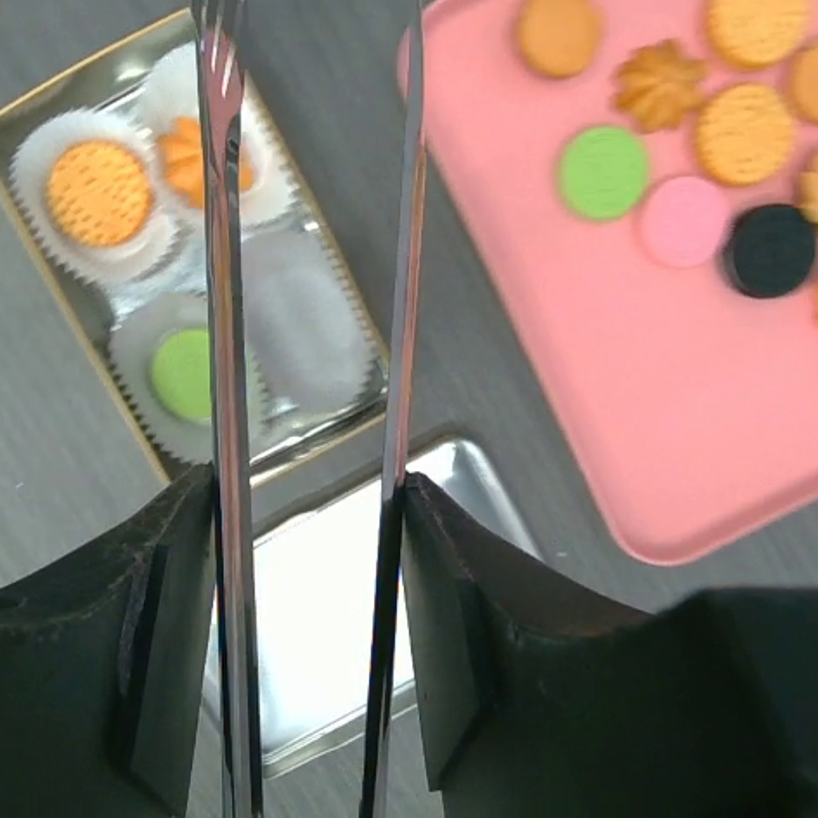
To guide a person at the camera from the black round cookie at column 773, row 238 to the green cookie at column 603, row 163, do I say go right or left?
left
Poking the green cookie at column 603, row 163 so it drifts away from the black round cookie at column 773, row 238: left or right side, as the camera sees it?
right
